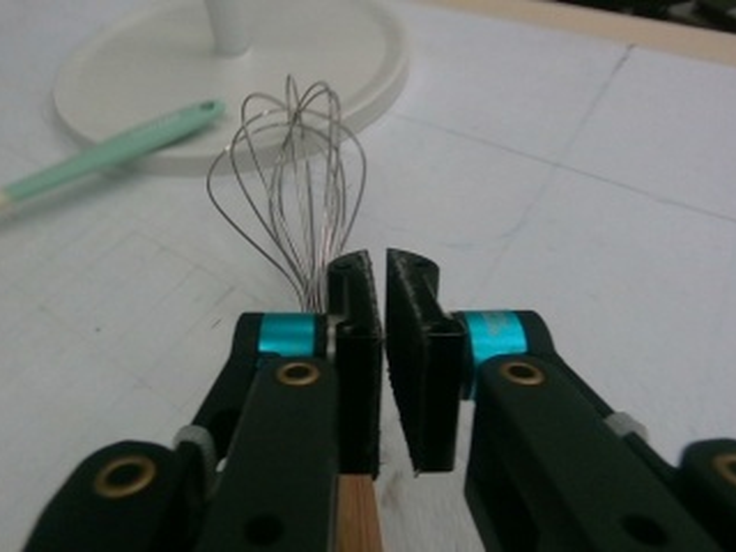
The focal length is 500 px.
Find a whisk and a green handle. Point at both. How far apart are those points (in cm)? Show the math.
Whisk: at (300, 178), depth ≈ 23.2 cm
Green handle: at (148, 136), depth ≈ 22.8 cm
Offset in the image plane ≈ 7.2 cm
Depth offset = 23.2 − 22.8 = 0.4 cm
Total distance = √(offset in the image plane² + depth offset²) = √(7.2² + 0.4²) = 7.2 cm
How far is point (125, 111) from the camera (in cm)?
25.9
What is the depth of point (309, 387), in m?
0.066
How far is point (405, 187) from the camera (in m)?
0.223
